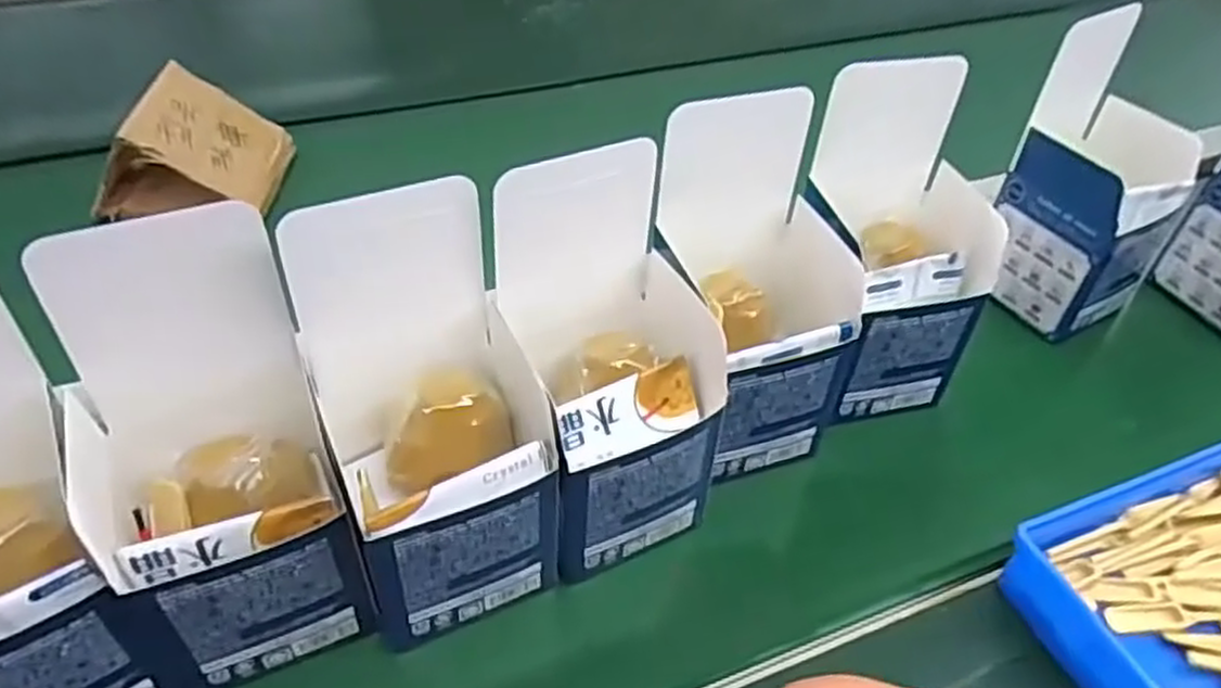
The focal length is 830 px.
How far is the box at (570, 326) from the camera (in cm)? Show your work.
Opposite edges: (570, 155), (659, 544)
Real size ≈ 18.4 cm
Size in pixels = √((659 - 570)² + (544 - 155)²) = 399 px
Distance = focal length × real size / size in pixels = 830 × 18.4 / 399 = 38.3 cm
